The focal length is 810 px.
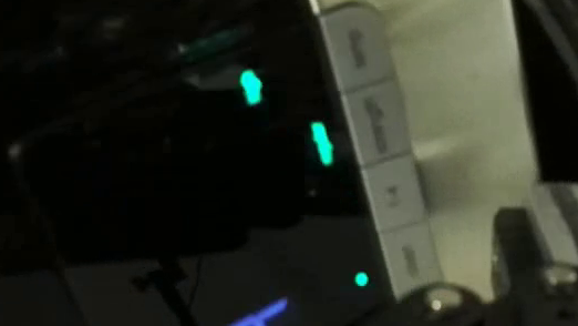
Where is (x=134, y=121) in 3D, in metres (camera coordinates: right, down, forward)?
(-0.026, -0.007, 0.144)

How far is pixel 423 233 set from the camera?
0.163 metres

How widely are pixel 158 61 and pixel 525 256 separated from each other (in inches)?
2.89

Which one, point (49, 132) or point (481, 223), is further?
point (481, 223)

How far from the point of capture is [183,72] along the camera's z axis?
0.145m

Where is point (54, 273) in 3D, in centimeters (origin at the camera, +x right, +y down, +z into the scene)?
(-3.8, 1.8, 14.4)

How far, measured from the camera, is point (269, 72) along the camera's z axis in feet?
0.486

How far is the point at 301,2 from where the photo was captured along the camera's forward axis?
0.484 feet

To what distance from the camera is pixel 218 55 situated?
0.146 metres

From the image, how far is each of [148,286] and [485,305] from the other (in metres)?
0.061

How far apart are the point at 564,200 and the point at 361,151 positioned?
0.042 metres

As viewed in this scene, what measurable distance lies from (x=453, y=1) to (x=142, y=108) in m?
0.062

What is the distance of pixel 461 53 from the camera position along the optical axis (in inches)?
6.21

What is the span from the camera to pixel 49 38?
141mm

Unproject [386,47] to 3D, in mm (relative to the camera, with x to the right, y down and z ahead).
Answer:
(18, -22, 151)

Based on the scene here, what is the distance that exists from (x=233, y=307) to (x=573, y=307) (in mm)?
66

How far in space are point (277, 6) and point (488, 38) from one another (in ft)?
0.145

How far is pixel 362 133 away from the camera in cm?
15.3

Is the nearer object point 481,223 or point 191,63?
point 191,63

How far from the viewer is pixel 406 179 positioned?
0.520 feet
